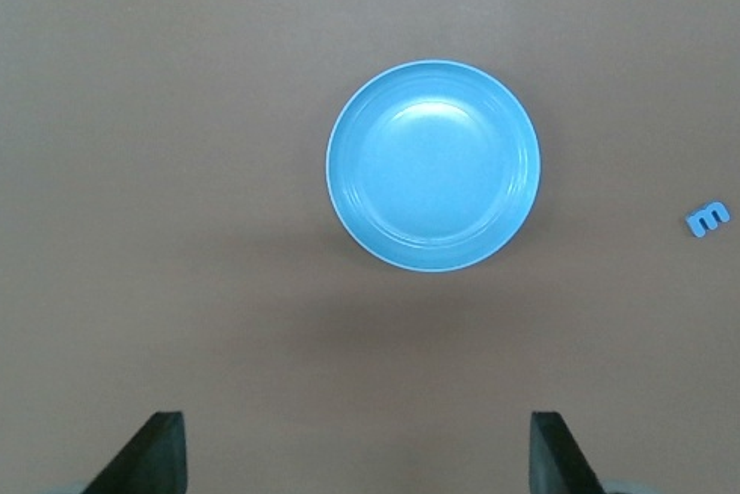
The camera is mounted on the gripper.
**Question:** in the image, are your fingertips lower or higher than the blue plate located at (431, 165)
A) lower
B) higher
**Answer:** A) lower

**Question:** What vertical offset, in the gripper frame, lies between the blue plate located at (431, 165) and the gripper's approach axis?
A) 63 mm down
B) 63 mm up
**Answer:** B) 63 mm up

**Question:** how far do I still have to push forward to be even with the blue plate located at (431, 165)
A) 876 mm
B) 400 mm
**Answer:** B) 400 mm

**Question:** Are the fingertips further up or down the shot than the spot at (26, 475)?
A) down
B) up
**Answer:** B) up

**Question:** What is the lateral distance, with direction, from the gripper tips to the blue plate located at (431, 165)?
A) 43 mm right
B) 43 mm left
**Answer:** A) 43 mm right

